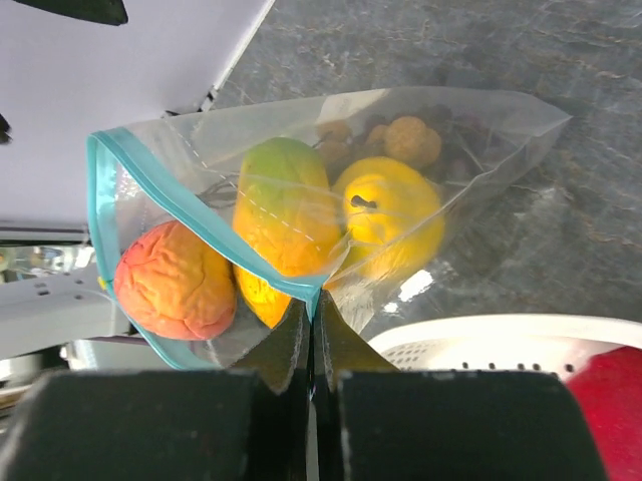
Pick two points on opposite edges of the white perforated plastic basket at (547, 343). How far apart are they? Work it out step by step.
Actual size ≈ 14.1 cm
Edge pixels: (379, 335), (608, 350)
Apparent size = √((608 − 379)² + (350 − 335)²) = 229 px
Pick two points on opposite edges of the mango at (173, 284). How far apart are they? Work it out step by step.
Actual size ≈ 6.8 cm
Edge pixels: (128, 247), (227, 328)
Apparent size = √((227 − 128)² + (328 − 247)²) = 128 px
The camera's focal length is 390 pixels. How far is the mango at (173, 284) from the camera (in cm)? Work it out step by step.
Distance from the camera = focal length × actual size / apparent size = 390 × 6.8 / 128 = 20.7 cm
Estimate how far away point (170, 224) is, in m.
0.211
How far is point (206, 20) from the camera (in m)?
0.532
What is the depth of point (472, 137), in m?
0.323
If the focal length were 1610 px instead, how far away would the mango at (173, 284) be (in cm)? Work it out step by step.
Distance from the camera = focal length × actual size / apparent size = 1610 × 6.8 / 128 = 85.5 cm
